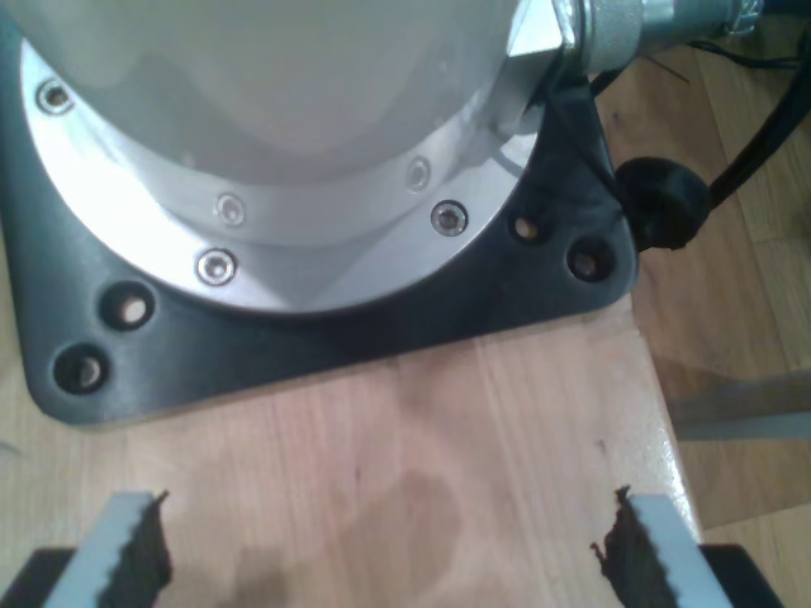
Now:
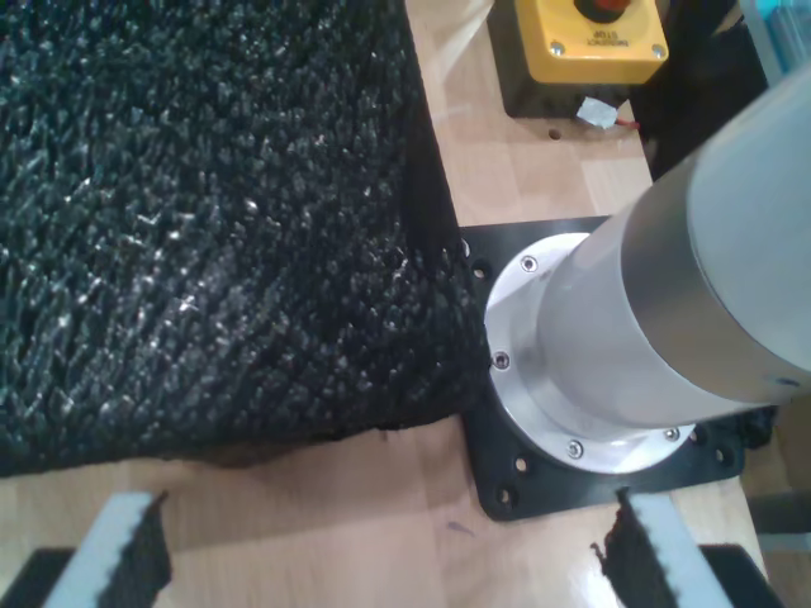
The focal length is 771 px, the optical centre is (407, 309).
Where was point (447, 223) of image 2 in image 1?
out of view
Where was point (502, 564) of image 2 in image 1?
[80, 508]
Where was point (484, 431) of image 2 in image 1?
[37, 245]
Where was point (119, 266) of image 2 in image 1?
out of view
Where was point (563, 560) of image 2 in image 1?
[219, 492]
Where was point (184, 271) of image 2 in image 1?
out of view
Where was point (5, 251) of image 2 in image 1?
out of view
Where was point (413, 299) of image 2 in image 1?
out of view
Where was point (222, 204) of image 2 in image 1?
out of view
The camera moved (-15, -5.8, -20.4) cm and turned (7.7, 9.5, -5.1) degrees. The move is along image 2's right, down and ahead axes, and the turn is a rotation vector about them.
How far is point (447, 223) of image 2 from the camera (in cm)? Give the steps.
Match in image 1: out of view, so can't triangulate
Estimated depth ≈ 29.8 cm
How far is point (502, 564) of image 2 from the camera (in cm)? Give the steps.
Match in image 1: (80, 508)
Lens distortion: small
Corrected for the turn = (80, 508) rotated by (-7.7, -9.5, 5.1) degrees = (-128, 608)
Parallax in x = -128 - 502 = -630 px
Pixels from centre = -128 - 407 = -535 px
Depth = (focal length · move right - pixels from centre · move ahead) / parallax = (771 · (-15) - (-535) · (-20.4)) / (-630) = (-11565 - 10914) / (-630) = -22479 / (-630) = 35.7 cm
